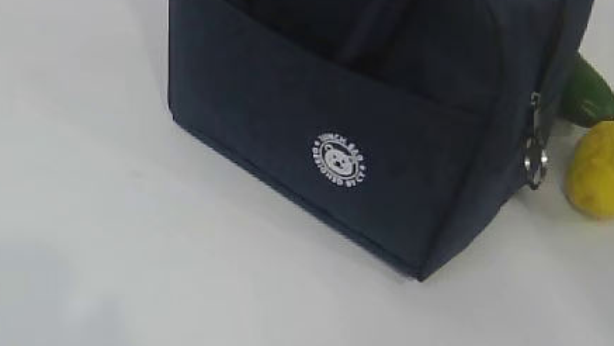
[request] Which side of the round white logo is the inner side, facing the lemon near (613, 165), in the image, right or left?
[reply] Right
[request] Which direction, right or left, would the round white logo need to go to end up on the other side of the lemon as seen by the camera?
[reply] Right
